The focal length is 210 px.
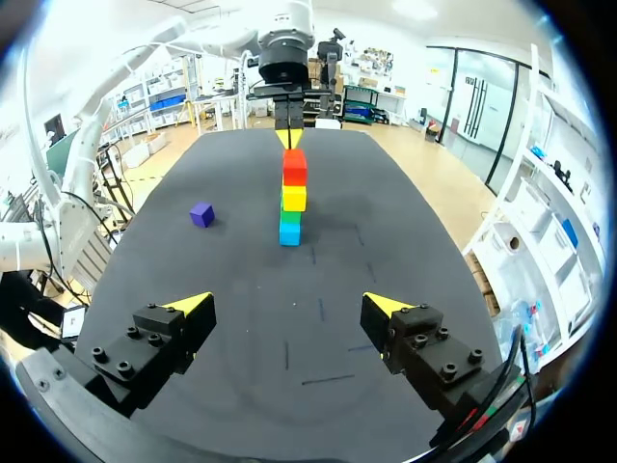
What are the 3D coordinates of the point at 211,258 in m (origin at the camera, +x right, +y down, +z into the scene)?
(-0.128, 0.051, 0.290)

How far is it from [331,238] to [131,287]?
0.340 metres

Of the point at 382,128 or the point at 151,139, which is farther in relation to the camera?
the point at 382,128

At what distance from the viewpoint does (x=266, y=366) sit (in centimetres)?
18.4

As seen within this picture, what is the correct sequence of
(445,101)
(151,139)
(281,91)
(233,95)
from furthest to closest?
(445,101), (151,139), (233,95), (281,91)

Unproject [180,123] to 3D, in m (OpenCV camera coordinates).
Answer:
(-2.651, -2.331, 3.753)

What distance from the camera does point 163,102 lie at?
3.249 m

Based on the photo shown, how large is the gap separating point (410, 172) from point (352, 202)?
2.363 meters

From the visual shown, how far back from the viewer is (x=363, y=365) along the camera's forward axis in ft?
0.602

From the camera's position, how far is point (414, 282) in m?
0.265

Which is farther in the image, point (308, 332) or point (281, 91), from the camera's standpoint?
point (281, 91)

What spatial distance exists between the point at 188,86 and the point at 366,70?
155.30 inches

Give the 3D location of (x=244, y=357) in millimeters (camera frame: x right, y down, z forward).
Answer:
(-58, 150, 190)

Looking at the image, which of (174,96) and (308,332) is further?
(174,96)

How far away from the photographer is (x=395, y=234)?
0.337m

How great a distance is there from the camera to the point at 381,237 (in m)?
0.330

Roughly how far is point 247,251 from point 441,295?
313 millimetres

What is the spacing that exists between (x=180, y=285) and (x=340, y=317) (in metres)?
0.224

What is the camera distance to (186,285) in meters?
0.251

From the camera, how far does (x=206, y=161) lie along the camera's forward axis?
52.6 centimetres

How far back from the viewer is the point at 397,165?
0.547 metres

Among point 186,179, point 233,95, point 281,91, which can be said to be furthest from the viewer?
point 233,95

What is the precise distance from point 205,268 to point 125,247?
196 mm
